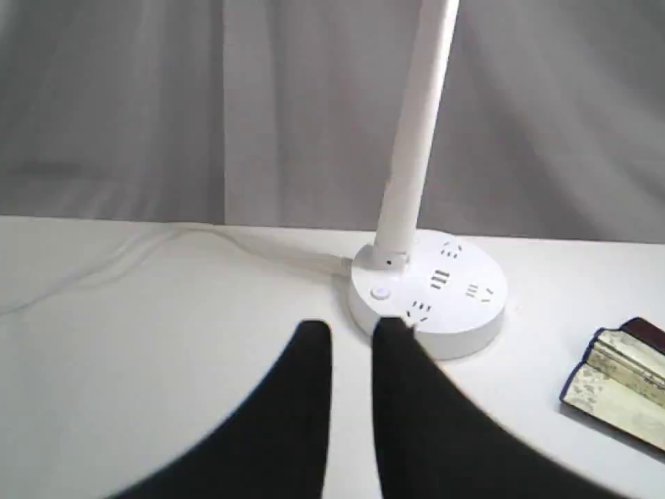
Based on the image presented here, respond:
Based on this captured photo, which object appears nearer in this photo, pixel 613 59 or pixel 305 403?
pixel 305 403

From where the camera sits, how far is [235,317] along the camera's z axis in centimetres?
55.8

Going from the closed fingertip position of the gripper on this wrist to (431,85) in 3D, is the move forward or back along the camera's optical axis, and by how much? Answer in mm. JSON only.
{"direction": "forward", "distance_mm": 340}

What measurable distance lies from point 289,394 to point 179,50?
131.4 centimetres

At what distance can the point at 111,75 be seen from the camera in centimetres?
132.7

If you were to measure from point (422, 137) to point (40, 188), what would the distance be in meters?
1.285

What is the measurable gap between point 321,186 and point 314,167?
0.053 m

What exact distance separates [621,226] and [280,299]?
1265 mm

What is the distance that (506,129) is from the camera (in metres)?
1.448

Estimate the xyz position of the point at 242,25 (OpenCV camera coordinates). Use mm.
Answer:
(-185, -458, 1257)

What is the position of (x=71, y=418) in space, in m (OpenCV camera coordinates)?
(-0.191, 0.123, 0.472)

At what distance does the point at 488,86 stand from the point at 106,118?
0.859 metres

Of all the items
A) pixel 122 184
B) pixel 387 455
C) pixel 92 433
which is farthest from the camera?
pixel 122 184

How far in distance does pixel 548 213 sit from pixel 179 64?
0.948 m

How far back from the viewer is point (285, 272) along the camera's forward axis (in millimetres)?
610

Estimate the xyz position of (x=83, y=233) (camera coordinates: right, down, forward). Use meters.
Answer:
(-0.253, -0.017, 0.641)

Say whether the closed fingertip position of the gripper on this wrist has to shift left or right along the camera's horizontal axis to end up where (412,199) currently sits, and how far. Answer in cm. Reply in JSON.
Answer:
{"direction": "right", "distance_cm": 6.3}

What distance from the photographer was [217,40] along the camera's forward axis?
1275mm

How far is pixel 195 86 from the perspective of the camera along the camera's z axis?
132.8 centimetres

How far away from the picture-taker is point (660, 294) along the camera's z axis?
1.976 feet

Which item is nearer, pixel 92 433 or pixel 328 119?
pixel 92 433

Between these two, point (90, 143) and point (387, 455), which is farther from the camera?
point (90, 143)

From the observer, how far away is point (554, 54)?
1354mm

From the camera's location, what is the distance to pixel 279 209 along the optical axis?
1513 mm

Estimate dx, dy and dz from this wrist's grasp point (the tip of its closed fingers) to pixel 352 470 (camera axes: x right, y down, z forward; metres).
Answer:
(0.010, 0.132, 0.325)

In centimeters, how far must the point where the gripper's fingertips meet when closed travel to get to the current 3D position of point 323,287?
47.2

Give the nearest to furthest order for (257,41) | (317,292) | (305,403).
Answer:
(305,403), (317,292), (257,41)
